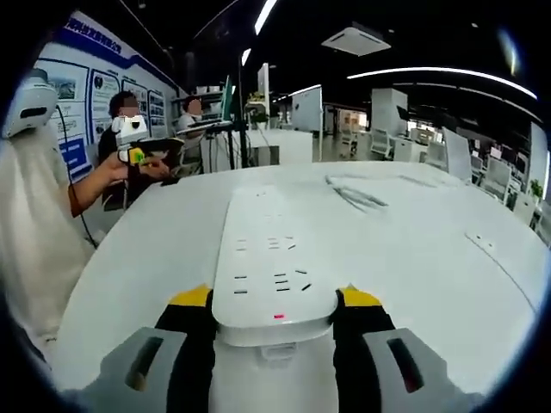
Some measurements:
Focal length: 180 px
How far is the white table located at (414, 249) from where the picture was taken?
6.8 inches

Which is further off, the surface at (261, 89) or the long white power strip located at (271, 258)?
the surface at (261, 89)

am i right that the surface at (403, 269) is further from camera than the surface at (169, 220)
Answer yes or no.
no

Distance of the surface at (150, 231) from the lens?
8.7 inches

